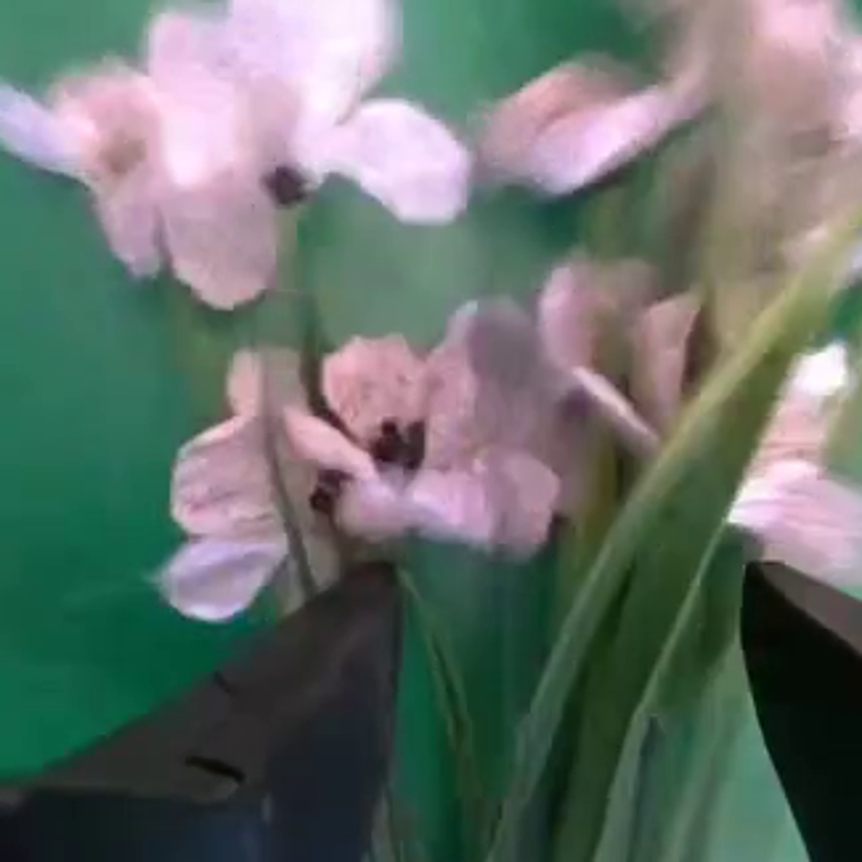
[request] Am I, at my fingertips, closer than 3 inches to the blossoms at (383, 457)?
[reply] Yes
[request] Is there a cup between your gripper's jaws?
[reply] No, there is no cup in view.
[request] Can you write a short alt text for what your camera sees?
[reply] Pale pink flowers near dark gripper jaws
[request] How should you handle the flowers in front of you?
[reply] Grip them gently by the stems so the petals don't get crushed.
